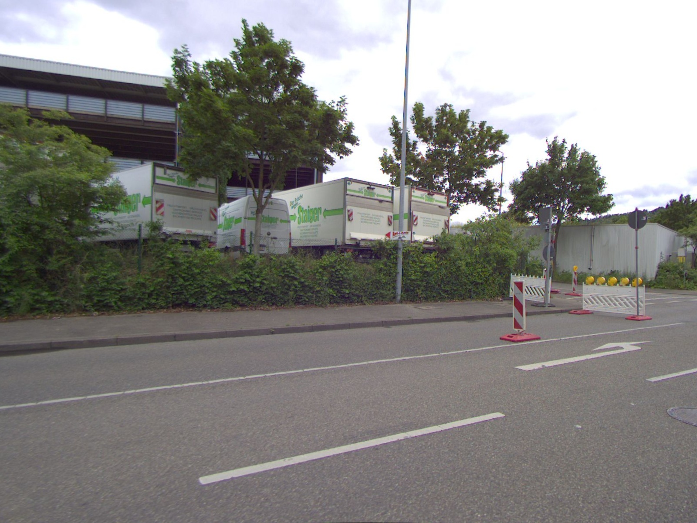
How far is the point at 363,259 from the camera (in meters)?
16.8

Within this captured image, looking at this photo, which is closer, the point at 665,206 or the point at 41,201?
the point at 41,201

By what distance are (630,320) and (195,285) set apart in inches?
485

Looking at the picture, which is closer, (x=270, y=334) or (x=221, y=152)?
(x=270, y=334)

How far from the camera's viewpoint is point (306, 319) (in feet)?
33.8

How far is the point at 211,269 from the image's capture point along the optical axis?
477 inches

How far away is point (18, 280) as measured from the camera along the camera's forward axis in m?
10.1

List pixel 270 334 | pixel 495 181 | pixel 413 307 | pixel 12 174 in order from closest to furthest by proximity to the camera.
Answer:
pixel 270 334 < pixel 12 174 < pixel 413 307 < pixel 495 181

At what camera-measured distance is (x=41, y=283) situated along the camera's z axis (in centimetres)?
1039

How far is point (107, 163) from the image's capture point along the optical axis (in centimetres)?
1167

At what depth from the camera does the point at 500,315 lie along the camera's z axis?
1268 centimetres

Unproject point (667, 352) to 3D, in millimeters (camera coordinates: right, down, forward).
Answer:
(5620, 1545, 7245)

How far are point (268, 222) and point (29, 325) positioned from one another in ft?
28.5

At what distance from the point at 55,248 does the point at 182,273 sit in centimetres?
284

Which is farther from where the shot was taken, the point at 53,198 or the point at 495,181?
the point at 495,181

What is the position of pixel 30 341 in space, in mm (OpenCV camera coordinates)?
(-5483, 1339, 7723)

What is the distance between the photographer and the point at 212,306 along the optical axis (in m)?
11.6

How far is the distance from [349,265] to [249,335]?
19.1 feet

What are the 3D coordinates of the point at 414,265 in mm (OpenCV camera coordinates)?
(2415, 127, 15602)

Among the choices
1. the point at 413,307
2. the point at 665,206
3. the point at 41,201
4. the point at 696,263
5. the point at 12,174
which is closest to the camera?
the point at 12,174

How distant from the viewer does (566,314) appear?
13.4 metres

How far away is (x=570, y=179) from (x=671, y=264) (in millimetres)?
10173

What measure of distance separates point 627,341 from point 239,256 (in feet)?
32.2
